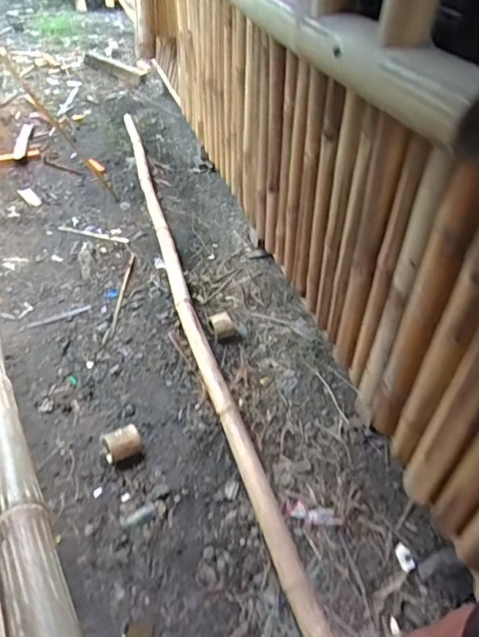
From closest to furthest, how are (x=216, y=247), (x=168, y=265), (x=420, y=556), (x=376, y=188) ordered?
(x=376, y=188) → (x=420, y=556) → (x=168, y=265) → (x=216, y=247)

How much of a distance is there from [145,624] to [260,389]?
820 mm

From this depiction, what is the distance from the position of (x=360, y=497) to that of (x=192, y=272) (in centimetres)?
133.7

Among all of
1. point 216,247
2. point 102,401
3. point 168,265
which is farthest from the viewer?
point 216,247

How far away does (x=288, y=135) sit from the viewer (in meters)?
0.95

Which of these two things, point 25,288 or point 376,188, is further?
point 25,288

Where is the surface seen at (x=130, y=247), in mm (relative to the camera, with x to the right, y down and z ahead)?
(-540, -356, 2408)

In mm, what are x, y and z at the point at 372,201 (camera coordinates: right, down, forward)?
(198, -174, 706)

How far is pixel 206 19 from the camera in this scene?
4.311ft

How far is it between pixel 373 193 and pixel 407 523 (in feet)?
3.86

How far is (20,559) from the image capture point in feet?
1.84

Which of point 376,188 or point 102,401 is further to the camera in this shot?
point 102,401

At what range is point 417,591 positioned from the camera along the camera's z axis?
1.33 m

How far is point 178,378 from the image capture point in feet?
5.84

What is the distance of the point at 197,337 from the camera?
1.88 meters

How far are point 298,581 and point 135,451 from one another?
0.62 meters

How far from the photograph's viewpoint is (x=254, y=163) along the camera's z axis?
1.19 meters

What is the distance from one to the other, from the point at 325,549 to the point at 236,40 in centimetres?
137.3

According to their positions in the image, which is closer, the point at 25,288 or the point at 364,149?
the point at 364,149

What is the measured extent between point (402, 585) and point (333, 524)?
0.784ft

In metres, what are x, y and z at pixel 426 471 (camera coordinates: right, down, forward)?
(0.268, 0.219, 0.684)

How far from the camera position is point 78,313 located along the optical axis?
6.581ft

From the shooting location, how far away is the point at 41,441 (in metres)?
1.56
